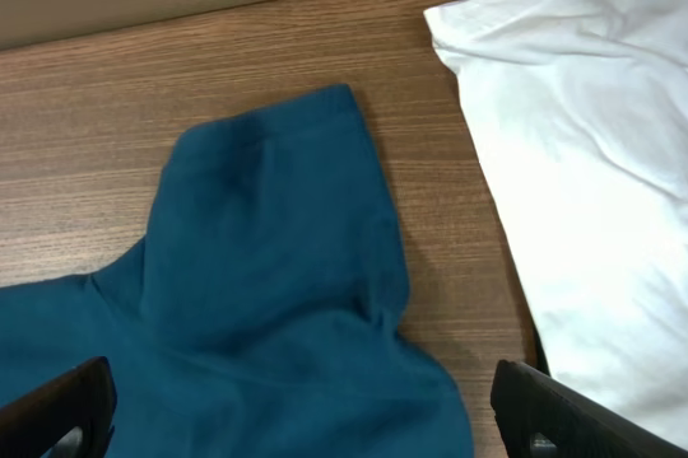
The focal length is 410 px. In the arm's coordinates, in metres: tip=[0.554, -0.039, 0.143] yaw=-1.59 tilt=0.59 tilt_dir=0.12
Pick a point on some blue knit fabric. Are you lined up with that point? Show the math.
Blue knit fabric: at (237, 317)
Spot straight below the gripper: (336, 326)
Offset right in the image ≈ -0.059 m
Offset up in the image ≈ 0.005 m
Image right, in the arm's axes = (cos(yaw), sin(yaw)) = (cos(-1.59), sin(-1.59)) = (-0.019, -1.000)
Image up, in the arm's axes = (-sin(yaw), cos(yaw)) = (1.000, -0.019)
Move = offset right * image right + offset up * image up = -0.059 * (-0.019, -1.000) + 0.005 * (1.000, -0.019) = (0.006, 0.059) m
Goal = tip + move = (0.554, -0.039) + (0.006, 0.059) = (0.560, 0.020) m
Distance to move = sqrt(0.006^2 + 0.059^2) = 0.059 m
Lined up (within 0.02 m)? 0.059 >= 0.02, so no
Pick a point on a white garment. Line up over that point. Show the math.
White garment: at (591, 74)
Spot straight below the gripper: (336, 326)
Offset right in the image ≈ 0.142 m
Offset up in the image ≈ 0.139 m
Image right, in the arm's axes = (cos(yaw), sin(yaw)) = (cos(-1.59), sin(-1.59)) = (-0.019, -1.000)
Image up, in the arm's axes = (-sin(yaw), cos(yaw)) = (1.000, -0.019)
Move = offset right * image right + offset up * image up = 0.142 * (-0.019, -1.000) + 0.139 * (1.000, -0.019) = (0.136, -0.145) m
Goal = tip + move = (0.554, -0.039) + (0.136, -0.145) = (0.690, -0.184) m
Distance to move = sqrt(0.136^2 + (-0.145)^2) = 0.199 m
Lined up before moving (within 0.02 m)? 0.199 >= 0.02, so no
